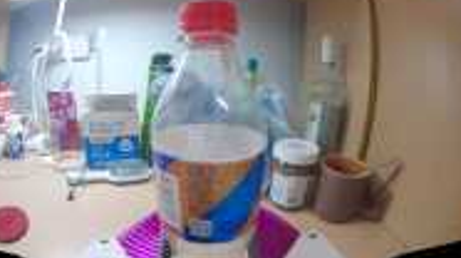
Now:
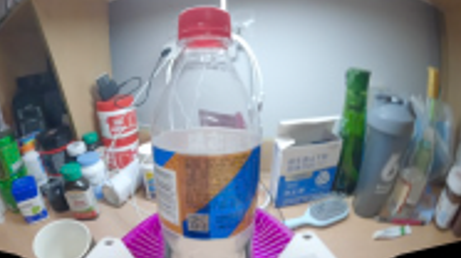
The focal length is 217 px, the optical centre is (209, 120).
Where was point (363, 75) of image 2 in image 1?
[162, 57]
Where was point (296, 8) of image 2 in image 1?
[140, 13]
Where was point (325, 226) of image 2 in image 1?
[123, 183]
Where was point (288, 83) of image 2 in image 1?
[128, 76]
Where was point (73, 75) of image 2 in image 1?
out of view
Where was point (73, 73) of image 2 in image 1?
out of view
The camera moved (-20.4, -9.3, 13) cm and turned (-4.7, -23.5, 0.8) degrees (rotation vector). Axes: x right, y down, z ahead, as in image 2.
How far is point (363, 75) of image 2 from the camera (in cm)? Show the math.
Same point in image 1: (162, 57)
Lens distortion: too large to triangulate
Depth ≈ 31.7 cm
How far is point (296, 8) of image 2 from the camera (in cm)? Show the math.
Same point in image 1: (140, 13)
Lens distortion: too large to triangulate
Depth ≈ 49.8 cm
